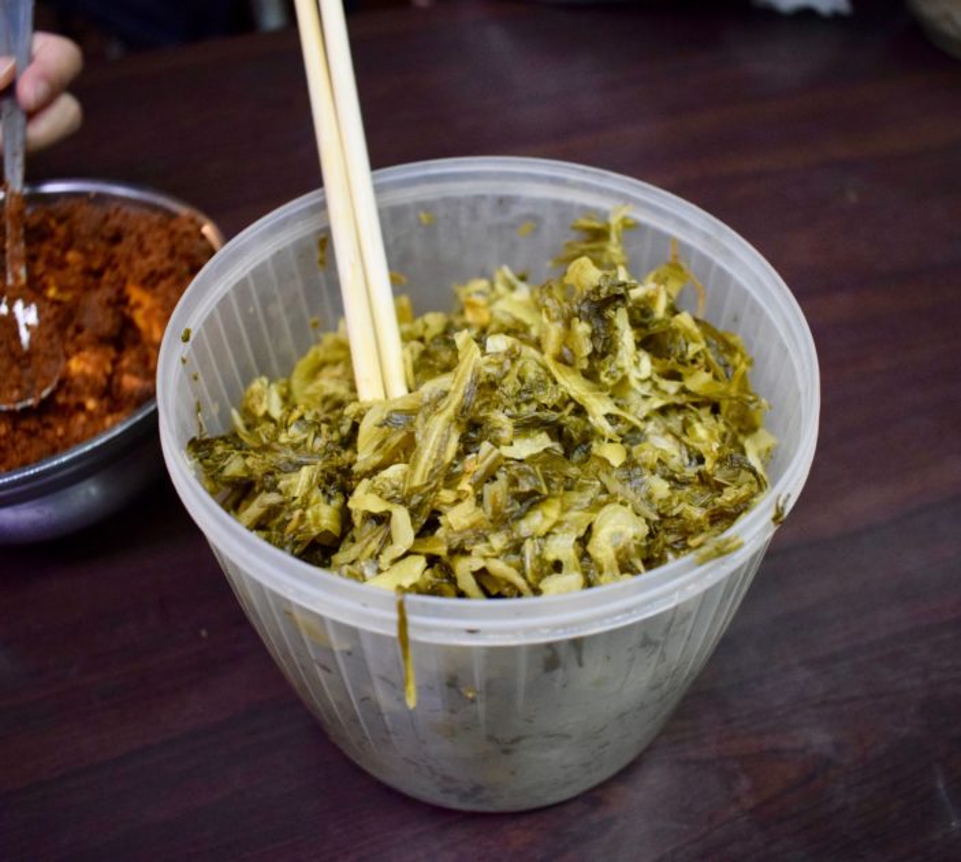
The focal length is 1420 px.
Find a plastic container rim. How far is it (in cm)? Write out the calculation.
Pixel: (469, 610)
Opposite edges: (163, 441), (808, 463)
Size in the image = sqrt((808 - 163)**2 + (463 - 441)**2) = 645 px
Physical size ~ 15.7 cm
Distance = focal length * physical size / size in the image = 1420 * 15.7 / 645 = 34.6 cm
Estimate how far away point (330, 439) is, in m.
0.41
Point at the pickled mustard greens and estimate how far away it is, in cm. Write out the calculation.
Pixel: (509, 439)
Opposite edges: (209, 489), (755, 394)
Size in the image = sqrt((755 - 209)**2 + (489 - 394)**2) = 554 px
Physical size ~ 15.7 cm
Distance = focal length * physical size / size in the image = 1420 * 15.7 / 554 = 40.2 cm
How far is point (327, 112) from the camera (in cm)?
43.2
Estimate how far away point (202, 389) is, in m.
0.43
